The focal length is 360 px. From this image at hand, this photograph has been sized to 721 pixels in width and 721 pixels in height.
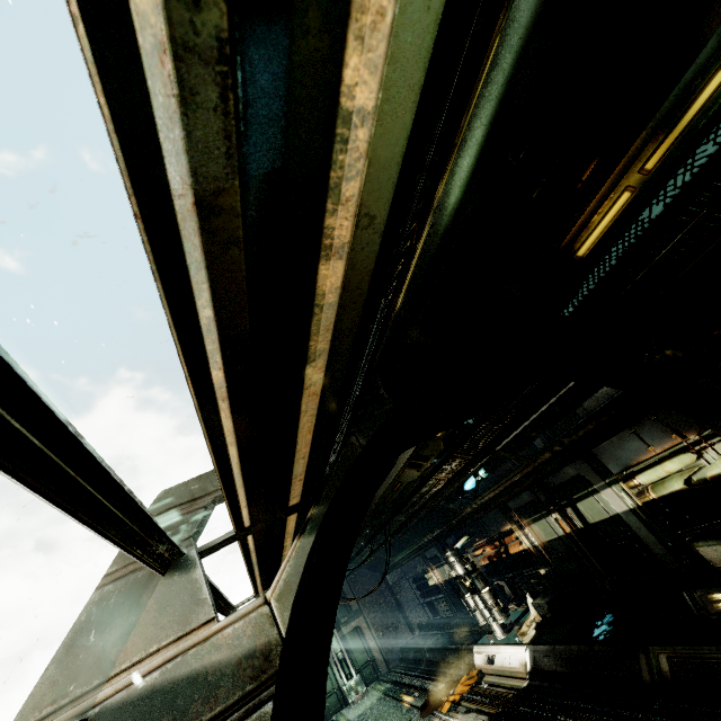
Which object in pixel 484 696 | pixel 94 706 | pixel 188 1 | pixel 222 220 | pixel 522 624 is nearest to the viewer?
pixel 188 1

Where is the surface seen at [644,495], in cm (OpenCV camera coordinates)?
(544, 257, 689)

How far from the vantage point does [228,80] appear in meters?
0.53

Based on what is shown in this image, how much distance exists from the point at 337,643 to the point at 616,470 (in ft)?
48.9

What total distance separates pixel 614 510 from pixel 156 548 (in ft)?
29.0

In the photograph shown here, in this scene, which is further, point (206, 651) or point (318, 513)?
point (318, 513)

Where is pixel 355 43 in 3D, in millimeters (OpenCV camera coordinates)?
(-8, -506, 575)

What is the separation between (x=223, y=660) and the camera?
1.85 metres

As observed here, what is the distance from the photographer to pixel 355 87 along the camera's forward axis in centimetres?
62

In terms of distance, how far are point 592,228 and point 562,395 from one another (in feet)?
11.2

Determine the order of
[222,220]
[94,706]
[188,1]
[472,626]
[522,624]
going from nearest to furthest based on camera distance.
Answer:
[188,1] < [222,220] < [94,706] < [522,624] < [472,626]

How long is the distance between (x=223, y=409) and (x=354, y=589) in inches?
786

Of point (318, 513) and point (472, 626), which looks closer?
point (318, 513)

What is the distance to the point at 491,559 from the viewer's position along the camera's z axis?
11.8m

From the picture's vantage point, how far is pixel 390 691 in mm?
13234

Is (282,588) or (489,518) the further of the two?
(489,518)

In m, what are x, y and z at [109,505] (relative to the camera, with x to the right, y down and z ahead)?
(-0.87, 0.50, 1.25)

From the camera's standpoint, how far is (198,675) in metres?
1.79

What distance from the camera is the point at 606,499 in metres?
7.58

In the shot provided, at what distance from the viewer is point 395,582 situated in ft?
59.9

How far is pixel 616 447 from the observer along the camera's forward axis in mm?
7059

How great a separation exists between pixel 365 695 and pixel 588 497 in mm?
13535

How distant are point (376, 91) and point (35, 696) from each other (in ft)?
8.92
